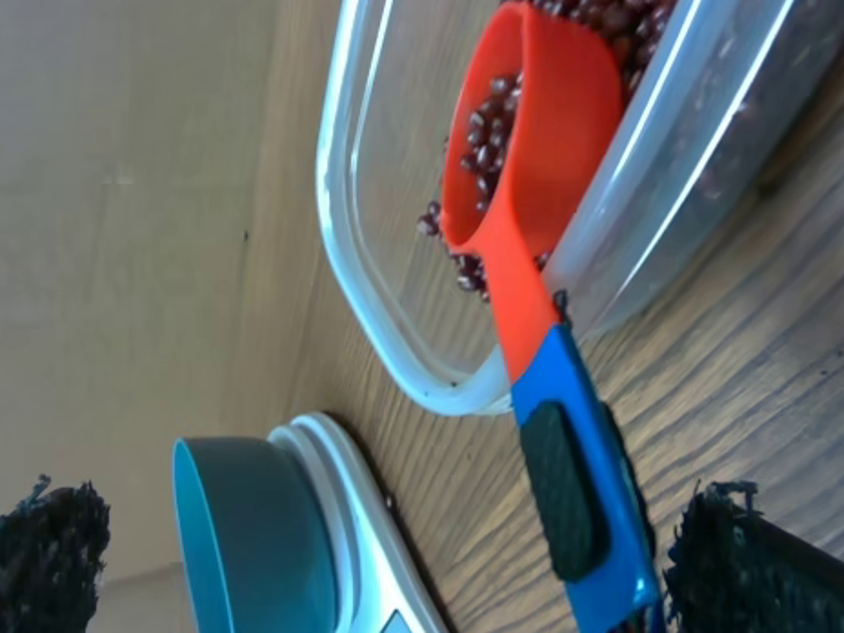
Q: What is the forward (approach-axis) distance from the jaw tips to the orange scoop? In cm, please. A rough figure will do. Leave out the unit.
A: 7
Q: Check whether the end effector's approach axis comes within 3cm of the orange scoop. Reply YES or NO.
A: NO
Q: Before grasping the blue bowl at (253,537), what lateral and vertical alignment move is needed? In cm, please. A rough figure will do.
A: left 8, down 17
